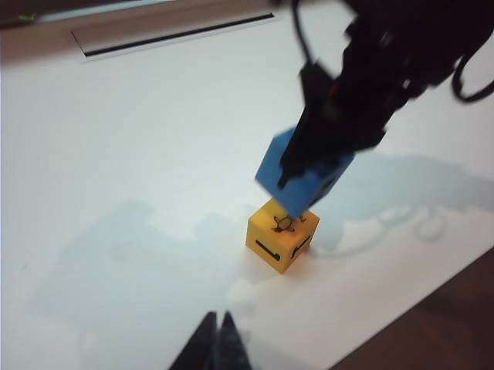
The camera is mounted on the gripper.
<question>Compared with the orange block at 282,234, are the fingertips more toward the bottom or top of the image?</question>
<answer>The fingertips are nearer the bottom of the image than the orange block at 282,234.</answer>
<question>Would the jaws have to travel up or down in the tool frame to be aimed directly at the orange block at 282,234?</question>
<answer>You'd move down.</answer>
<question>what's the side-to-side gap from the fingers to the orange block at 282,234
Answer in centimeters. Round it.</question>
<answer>Should be 3 cm to the right.</answer>
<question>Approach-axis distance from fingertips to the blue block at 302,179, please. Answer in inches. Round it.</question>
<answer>7 in in the pointing direction.</answer>
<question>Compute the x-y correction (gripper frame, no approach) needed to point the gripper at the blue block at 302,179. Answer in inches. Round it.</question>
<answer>You'd move 2 in to the right and 2 in down.</answer>
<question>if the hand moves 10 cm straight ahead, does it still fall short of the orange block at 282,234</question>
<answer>Yes</answer>
